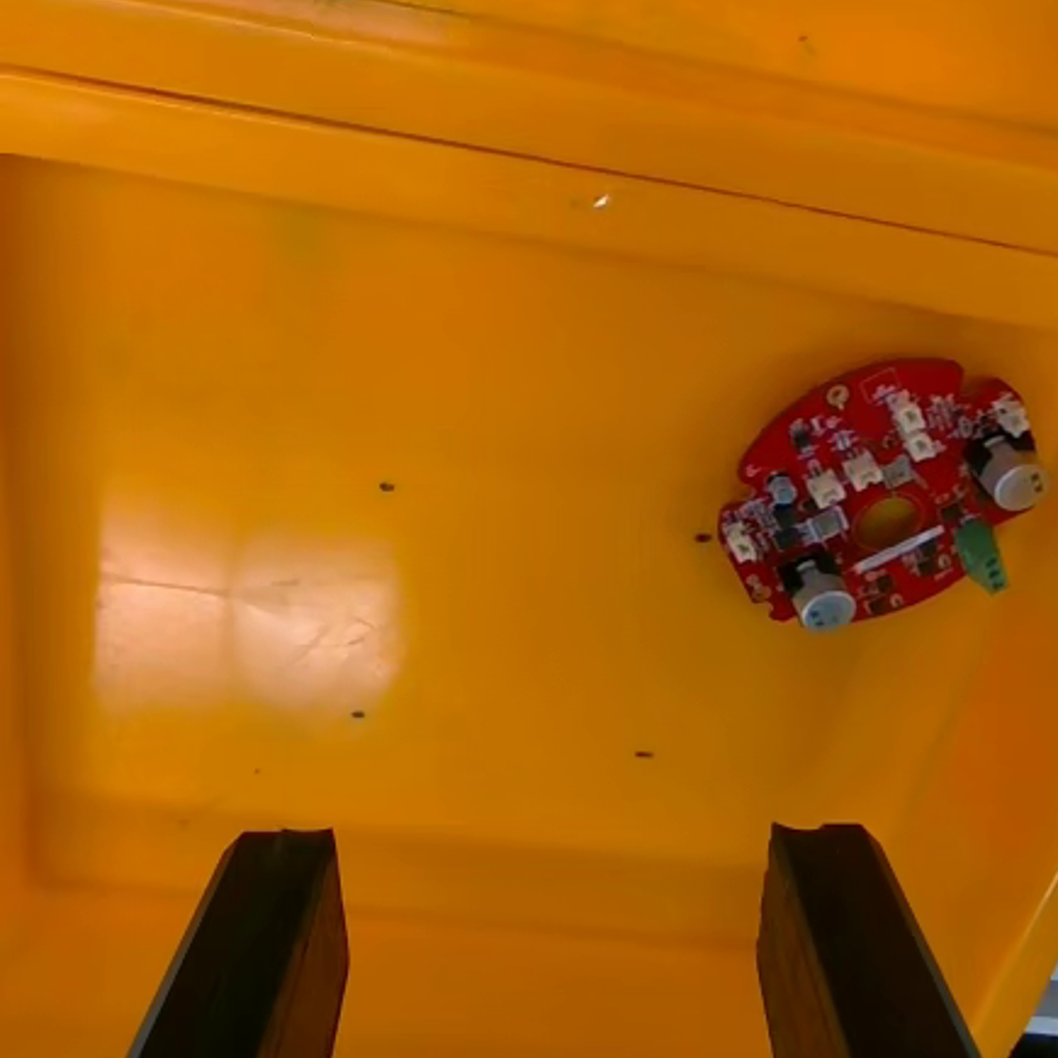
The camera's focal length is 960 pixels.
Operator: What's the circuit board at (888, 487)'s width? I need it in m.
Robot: My estimate is 0.086 meters.
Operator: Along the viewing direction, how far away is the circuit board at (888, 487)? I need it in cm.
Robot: It's roughly 27.1 centimeters from the lens.
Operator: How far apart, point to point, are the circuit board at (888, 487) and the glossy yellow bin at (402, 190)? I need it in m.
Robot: Estimated: 0.166 meters.
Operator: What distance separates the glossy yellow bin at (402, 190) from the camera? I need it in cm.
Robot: Approximately 18.0 centimeters.
